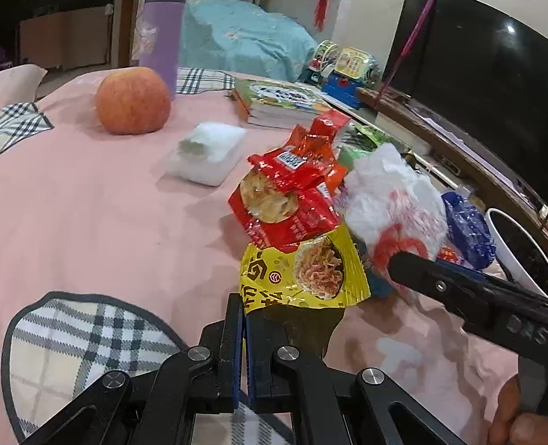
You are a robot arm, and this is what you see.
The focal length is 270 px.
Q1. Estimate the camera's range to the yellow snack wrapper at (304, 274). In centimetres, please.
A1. ~11.8 cm

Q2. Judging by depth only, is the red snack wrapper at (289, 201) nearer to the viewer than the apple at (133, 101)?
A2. yes

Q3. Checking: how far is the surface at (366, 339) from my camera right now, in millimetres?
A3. ~155 mm

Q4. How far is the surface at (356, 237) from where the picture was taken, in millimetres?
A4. ~172 mm

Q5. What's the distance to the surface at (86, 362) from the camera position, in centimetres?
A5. ~9.7 cm

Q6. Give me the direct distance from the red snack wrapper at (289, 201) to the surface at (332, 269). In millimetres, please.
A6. ~64 mm

